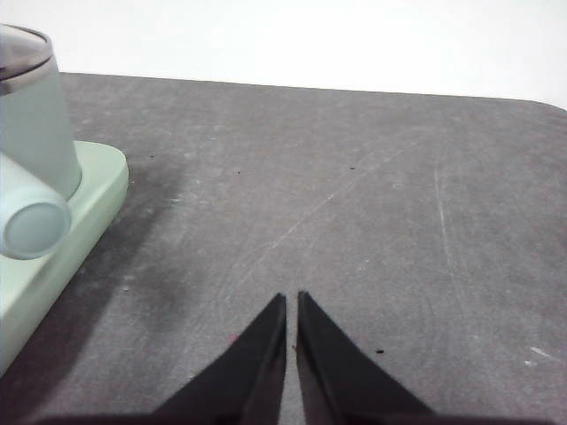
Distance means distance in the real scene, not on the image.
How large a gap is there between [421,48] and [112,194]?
21.19 inches

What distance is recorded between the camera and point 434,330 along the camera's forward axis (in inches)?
10.39

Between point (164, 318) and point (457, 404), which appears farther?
point (164, 318)

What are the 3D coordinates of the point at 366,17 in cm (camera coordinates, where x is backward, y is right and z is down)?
(-61.4, 12.7, -30.0)

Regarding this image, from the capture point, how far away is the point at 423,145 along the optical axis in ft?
1.675

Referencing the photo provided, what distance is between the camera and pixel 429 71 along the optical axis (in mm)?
648

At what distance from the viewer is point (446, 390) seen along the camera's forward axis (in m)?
0.228

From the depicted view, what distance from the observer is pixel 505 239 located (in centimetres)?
35.0

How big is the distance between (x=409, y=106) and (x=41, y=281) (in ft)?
1.857

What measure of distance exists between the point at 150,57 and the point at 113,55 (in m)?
0.062

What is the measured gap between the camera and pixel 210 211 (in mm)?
368

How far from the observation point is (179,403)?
2.75 inches

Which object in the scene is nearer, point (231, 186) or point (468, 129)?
point (231, 186)

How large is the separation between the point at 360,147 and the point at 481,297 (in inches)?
10.02

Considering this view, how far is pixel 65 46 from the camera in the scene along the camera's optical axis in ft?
2.195

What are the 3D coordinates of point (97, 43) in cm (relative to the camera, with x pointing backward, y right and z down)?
(-66.5, -30.6, -27.8)

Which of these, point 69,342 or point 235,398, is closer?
point 235,398

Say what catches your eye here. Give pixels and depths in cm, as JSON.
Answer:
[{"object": "steamer", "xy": [30, 122], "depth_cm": 22.9}]
